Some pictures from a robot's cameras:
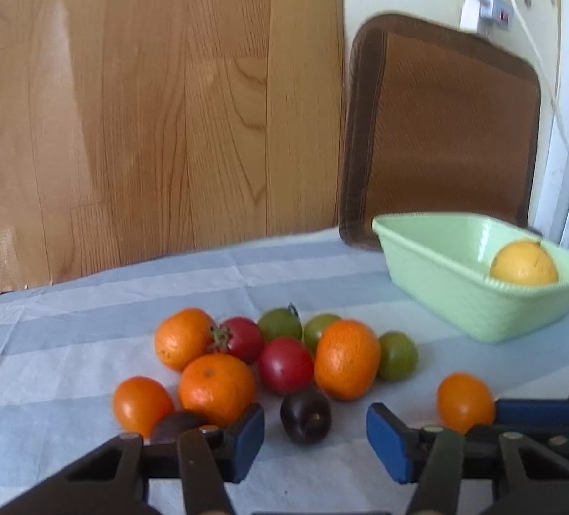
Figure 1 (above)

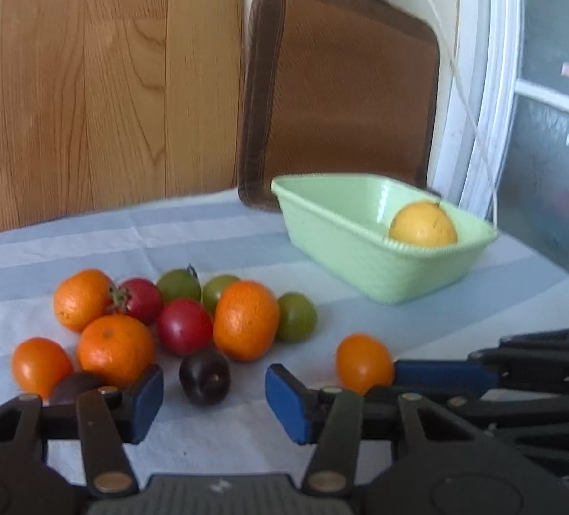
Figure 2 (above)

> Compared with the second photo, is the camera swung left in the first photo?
yes
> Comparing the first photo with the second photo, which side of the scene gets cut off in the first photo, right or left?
right
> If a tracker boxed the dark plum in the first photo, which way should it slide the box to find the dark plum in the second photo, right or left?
left
